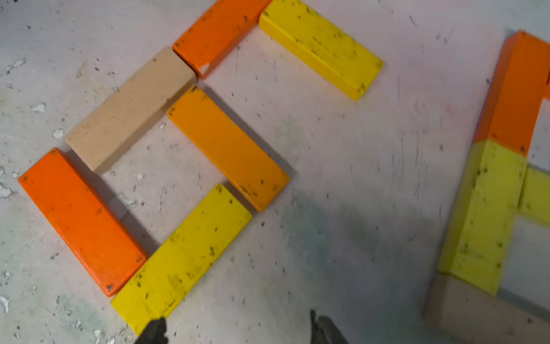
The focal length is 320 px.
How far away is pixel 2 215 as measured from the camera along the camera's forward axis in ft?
0.605

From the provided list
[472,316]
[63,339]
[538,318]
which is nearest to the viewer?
[63,339]

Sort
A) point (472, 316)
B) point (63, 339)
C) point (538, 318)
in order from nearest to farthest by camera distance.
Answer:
point (63, 339) → point (472, 316) → point (538, 318)

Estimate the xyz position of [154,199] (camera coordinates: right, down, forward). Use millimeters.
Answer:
(-81, 17, 205)

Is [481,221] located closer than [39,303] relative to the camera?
No

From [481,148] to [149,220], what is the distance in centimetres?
22.8

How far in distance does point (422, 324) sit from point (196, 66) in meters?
0.212

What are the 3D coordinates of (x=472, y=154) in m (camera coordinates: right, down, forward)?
(0.134, -0.012, 0.242)

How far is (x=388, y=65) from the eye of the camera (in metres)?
0.252

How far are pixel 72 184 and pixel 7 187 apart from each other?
0.163 feet

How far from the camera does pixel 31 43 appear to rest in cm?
20.7

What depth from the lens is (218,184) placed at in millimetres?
201

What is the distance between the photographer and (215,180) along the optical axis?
0.214 metres

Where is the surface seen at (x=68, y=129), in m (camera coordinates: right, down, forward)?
(-0.143, -0.027, 0.202)

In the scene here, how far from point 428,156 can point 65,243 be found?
0.251 meters

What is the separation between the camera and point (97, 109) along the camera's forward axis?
7.64 inches

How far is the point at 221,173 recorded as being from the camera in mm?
216

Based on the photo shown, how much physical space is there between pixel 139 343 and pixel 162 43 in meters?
0.201

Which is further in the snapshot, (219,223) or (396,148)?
(396,148)

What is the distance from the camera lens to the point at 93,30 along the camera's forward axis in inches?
8.54

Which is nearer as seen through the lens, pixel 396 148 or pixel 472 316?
pixel 472 316

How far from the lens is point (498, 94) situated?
0.247 metres

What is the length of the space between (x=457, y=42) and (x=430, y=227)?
13.8 centimetres
